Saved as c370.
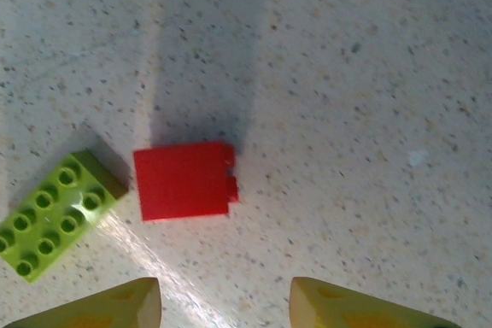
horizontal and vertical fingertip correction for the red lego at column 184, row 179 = Left 16 mm and up 6 mm.
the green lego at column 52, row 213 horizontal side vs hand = Left.
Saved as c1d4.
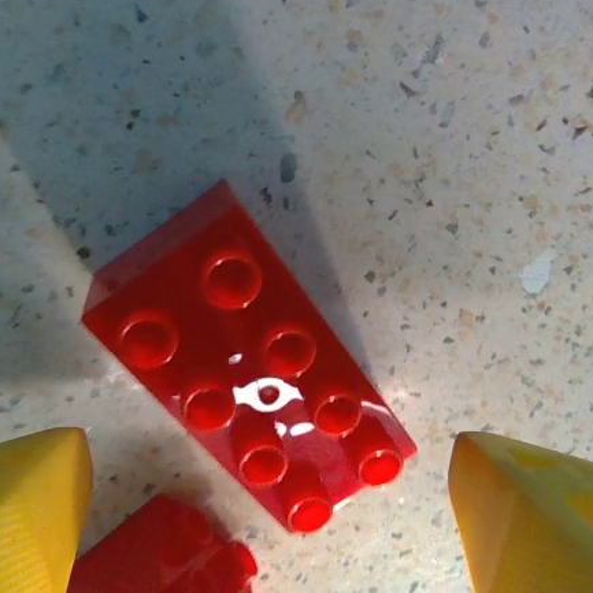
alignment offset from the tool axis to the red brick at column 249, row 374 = Left 3 mm and up 15 mm.
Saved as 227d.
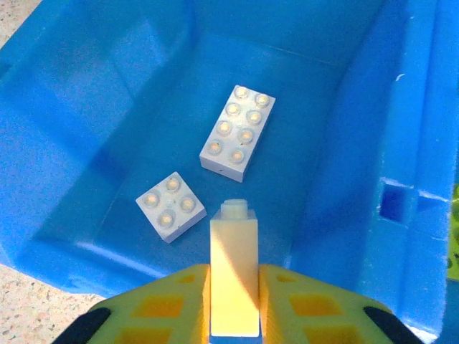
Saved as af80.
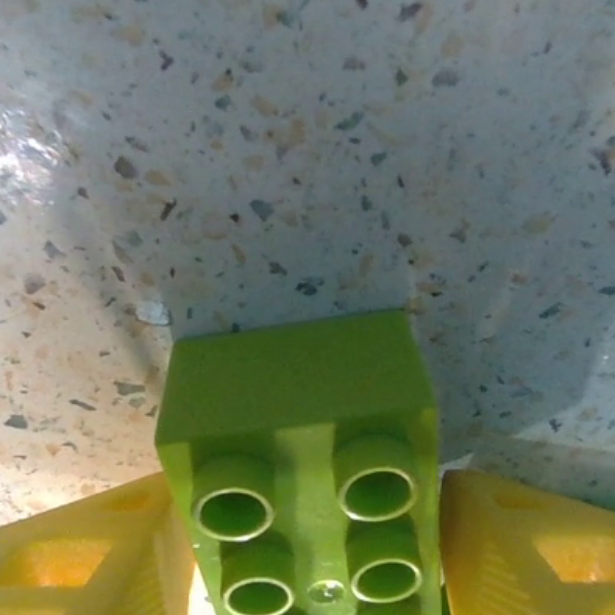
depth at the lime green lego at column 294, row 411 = 69 mm.
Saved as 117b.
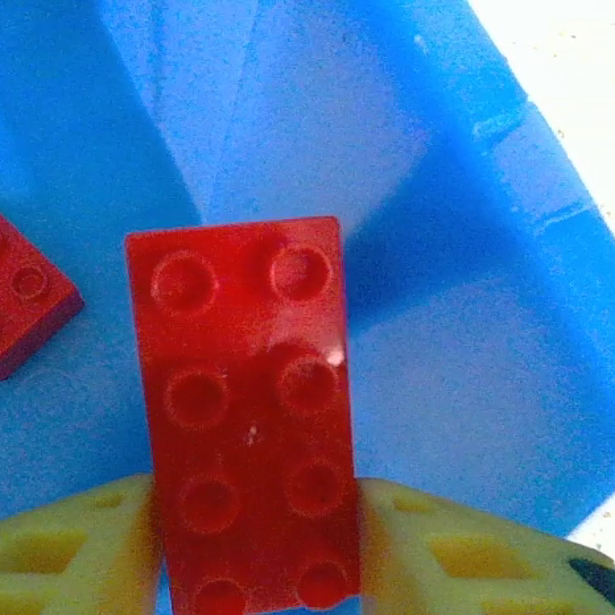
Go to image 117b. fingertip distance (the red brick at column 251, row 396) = 26 mm.
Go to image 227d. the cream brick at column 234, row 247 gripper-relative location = Left 0 mm, up 11 mm and forward 3 mm.
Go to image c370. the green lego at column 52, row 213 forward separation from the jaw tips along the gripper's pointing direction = 64 mm.
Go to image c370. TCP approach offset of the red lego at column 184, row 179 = 57 mm.
